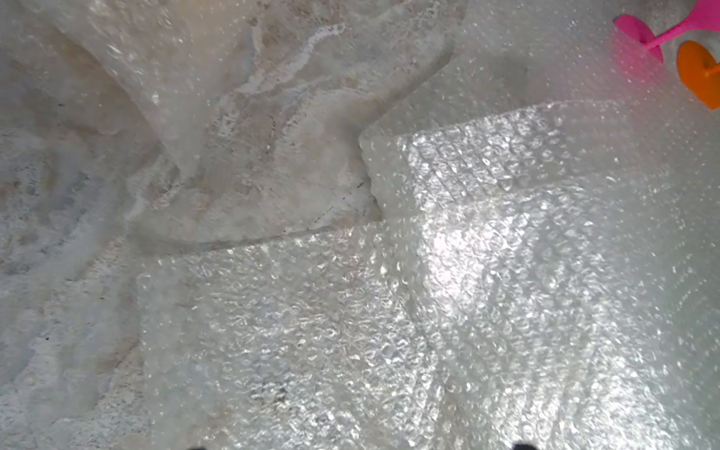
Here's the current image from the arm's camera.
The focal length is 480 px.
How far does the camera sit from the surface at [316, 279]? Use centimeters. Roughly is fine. 29
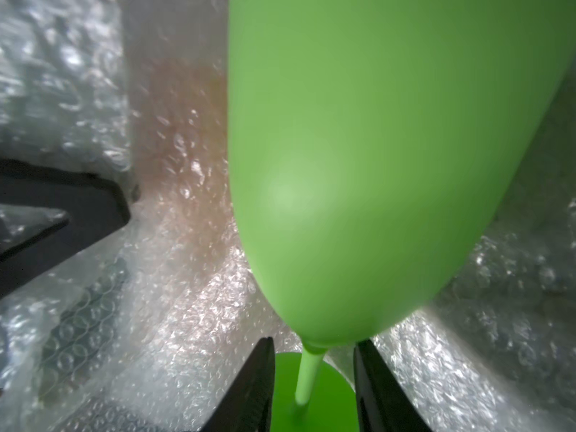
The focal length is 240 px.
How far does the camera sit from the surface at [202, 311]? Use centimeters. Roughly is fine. 17
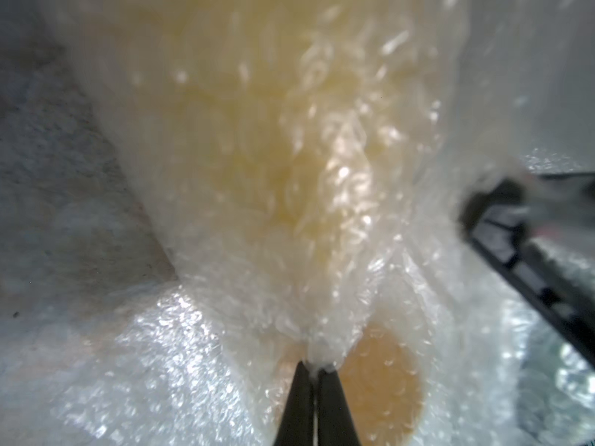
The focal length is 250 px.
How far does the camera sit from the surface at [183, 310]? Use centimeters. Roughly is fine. 12
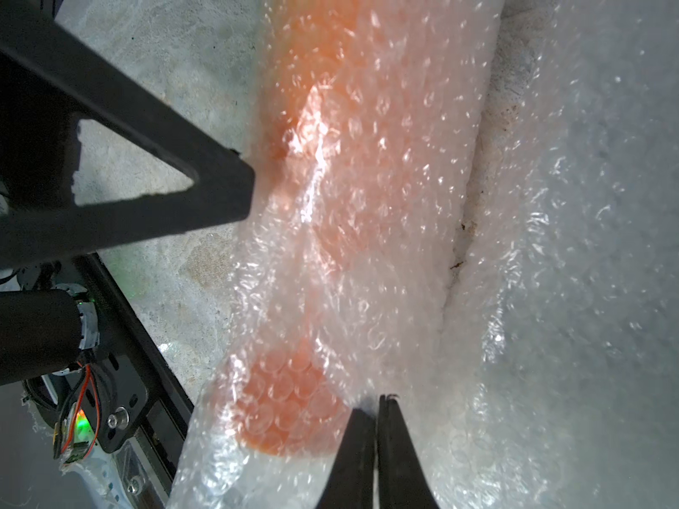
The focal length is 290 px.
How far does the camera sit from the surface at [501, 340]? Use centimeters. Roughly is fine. 14
